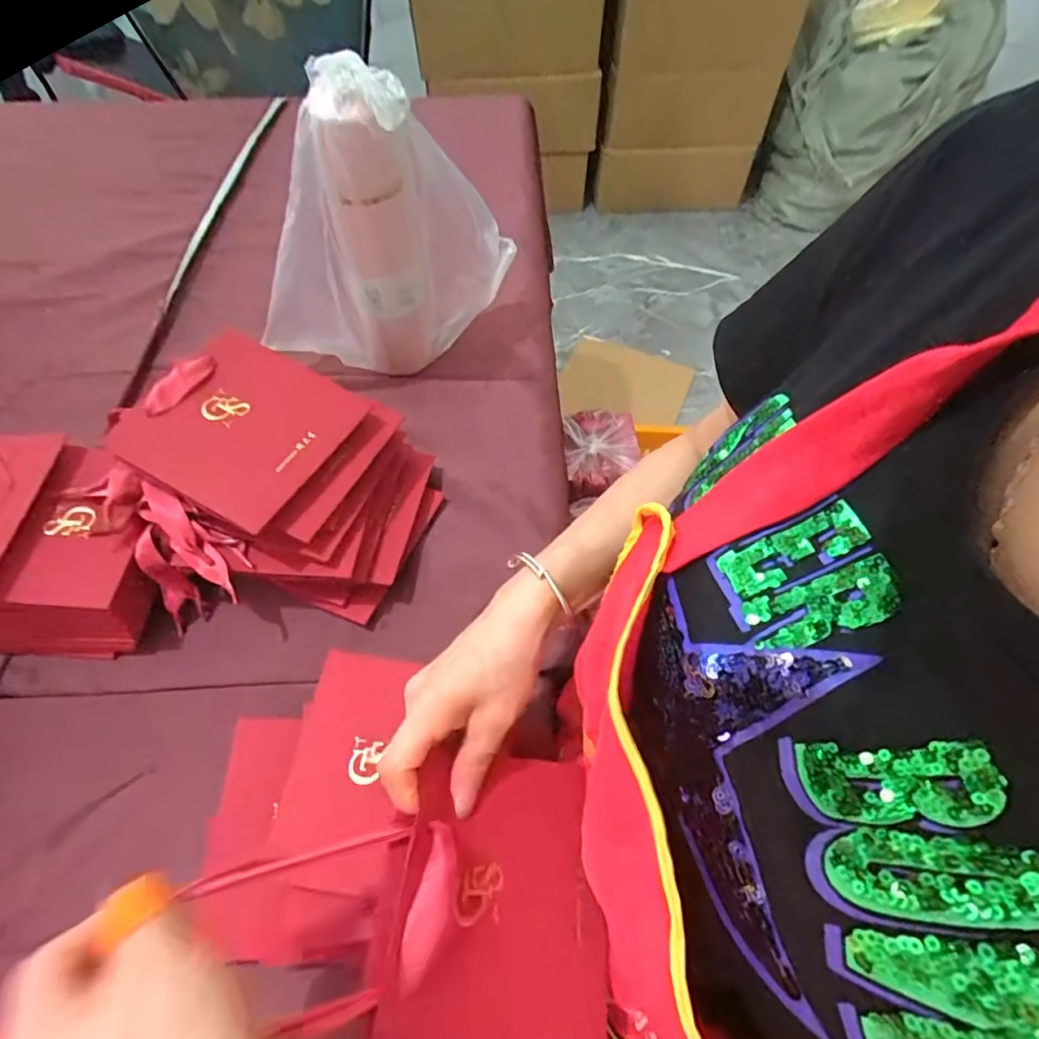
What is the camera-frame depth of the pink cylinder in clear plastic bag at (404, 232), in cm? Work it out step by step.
Opposite edges: (392, 73), (345, 366)
Physical size parallel to the image plane ≈ 26.8 cm
Apparent size = √((392 − 345)² + (366 − 73)²) = 297 px
Focal length ≈ 550 px
Depth = focal length × physical size ÷ apparent size = 550 × 26.8 ÷ 297 = 49.6 cm
